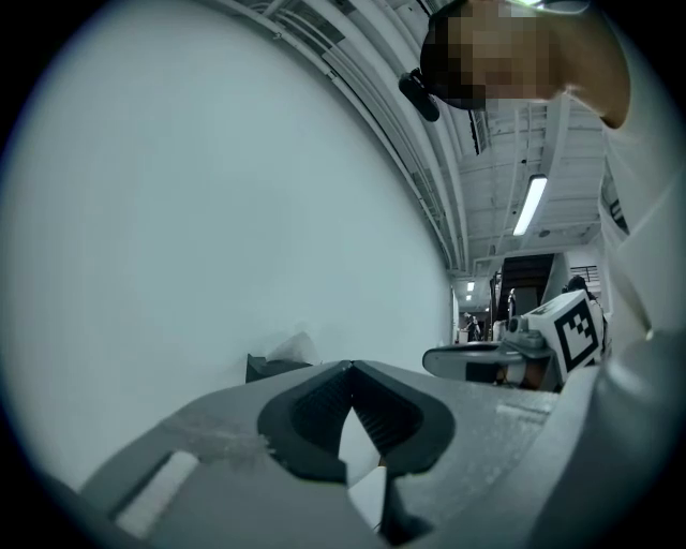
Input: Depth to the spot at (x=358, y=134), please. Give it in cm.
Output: 91.4
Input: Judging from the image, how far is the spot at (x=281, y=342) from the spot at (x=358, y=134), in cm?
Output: 130.1
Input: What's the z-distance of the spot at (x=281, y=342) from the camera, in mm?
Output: 417
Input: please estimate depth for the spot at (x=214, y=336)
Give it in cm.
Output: 28.9
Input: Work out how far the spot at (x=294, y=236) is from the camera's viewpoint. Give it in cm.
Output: 48.4
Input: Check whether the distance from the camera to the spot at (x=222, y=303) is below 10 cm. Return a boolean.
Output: False
